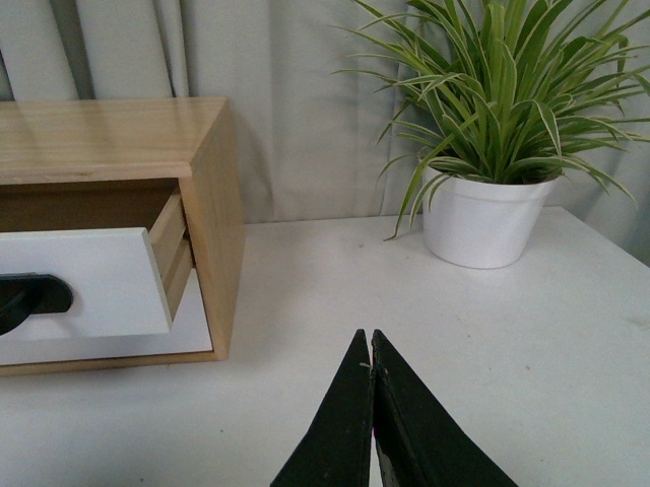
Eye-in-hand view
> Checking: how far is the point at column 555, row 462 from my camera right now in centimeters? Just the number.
31.9
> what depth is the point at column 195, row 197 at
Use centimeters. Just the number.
31.1
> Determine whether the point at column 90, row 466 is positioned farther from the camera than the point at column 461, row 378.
no
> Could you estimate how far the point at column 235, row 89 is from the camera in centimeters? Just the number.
54.0
